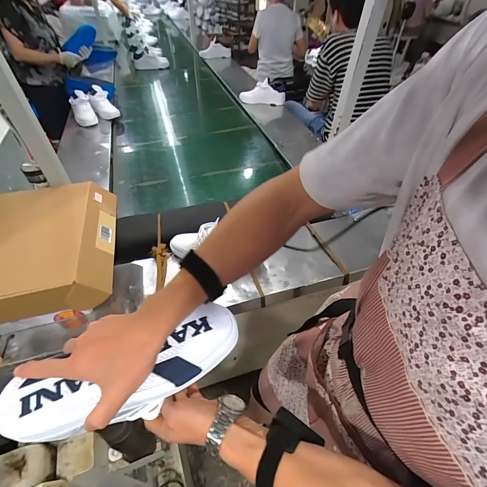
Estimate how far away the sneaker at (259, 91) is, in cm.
170.3
